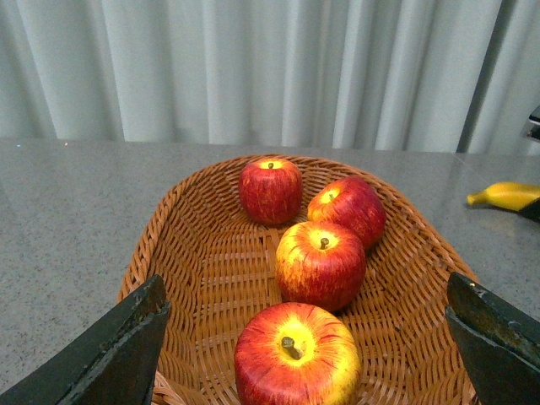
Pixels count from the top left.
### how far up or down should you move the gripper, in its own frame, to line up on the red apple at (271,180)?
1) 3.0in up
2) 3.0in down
2

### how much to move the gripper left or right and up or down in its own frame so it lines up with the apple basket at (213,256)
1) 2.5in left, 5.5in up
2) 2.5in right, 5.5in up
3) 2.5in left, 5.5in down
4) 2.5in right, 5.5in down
3

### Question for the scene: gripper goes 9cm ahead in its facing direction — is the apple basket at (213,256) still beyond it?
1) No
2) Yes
2

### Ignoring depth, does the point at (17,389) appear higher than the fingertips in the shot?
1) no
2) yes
1

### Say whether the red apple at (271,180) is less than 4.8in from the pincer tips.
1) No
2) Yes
1

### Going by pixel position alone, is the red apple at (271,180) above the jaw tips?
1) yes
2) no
1

